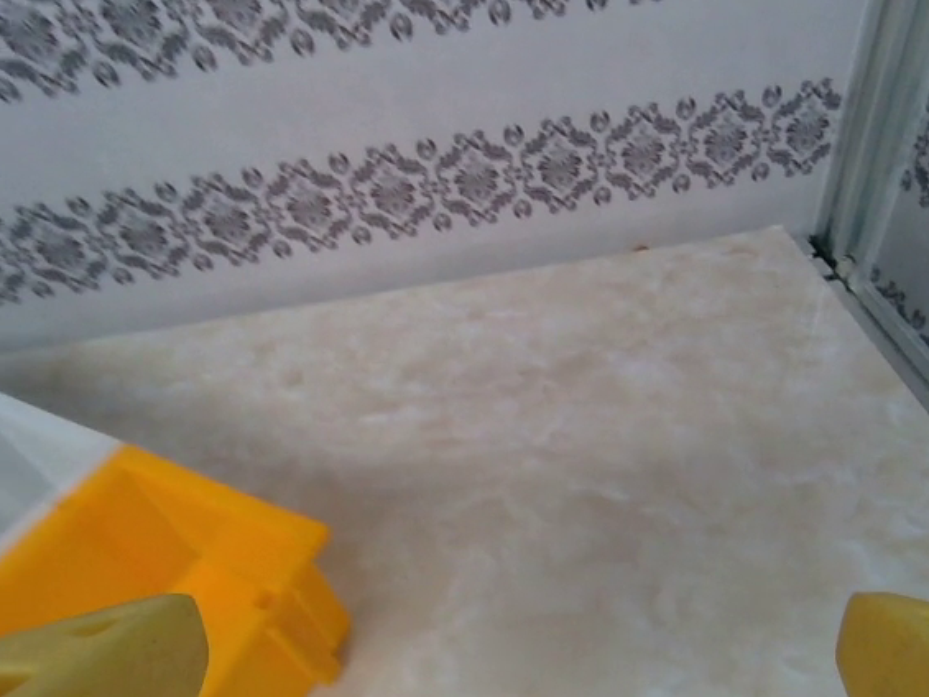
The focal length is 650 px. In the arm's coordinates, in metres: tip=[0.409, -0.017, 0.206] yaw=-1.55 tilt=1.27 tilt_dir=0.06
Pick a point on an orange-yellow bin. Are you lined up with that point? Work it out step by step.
Orange-yellow bin: at (173, 540)
Going straight down, the gripper lands: below the image
Offset right in the image ~ -0.190 m
Offset up in the image ~ 0.135 m
Image right, in the arm's axes = (cos(yaw), sin(yaw)) = (cos(-1.55), sin(-1.55)) = (0.021, -1.000)
Image up, in the arm's axes = (-sin(yaw), cos(yaw)) = (1.000, 0.021)
Move = offset right * image right + offset up * image up = -0.190 * (0.021, -1.000) + 0.135 * (1.000, 0.021) = (0.131, 0.193) m
Goal = tip + move = (0.409, -0.017) + (0.131, 0.193) = (0.540, 0.176) m
Distance to move = sqrt(0.131**2 + 0.193**2) = 0.233 m
Lined up (within 0.02 m)? 0.233 >= 0.02, so no
